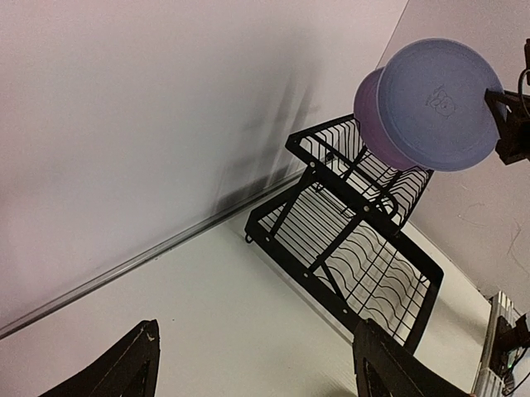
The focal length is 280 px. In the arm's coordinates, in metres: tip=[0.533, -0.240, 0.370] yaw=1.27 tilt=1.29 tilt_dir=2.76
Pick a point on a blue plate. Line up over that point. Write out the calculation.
Blue plate: pixel (436, 119)
Where the gripper would land: below the picture
Error right in the picture: about 0.271 m
Error up in the picture: about 0.305 m
Picture right, in the arm's axes = (cos(yaw), sin(yaw)) = (cos(1.27), sin(1.27)) = (0.296, 0.955)
Picture up, in the arm's axes = (-sin(yaw), cos(yaw)) = (-0.955, 0.296)
Move = error right * picture right + error up * picture up = 0.271 * (0.296, 0.955) + 0.305 * (-0.955, 0.296) = (-0.211, 0.349) m
Target = tip + move = (0.533, -0.240) + (-0.211, 0.349) = (0.322, 0.109) m
Length of the move = sqrt((-0.211)^2 + 0.349^2) = 0.408 m
Already lined up (within 0.02 m)? 0.408 >= 0.02, so no
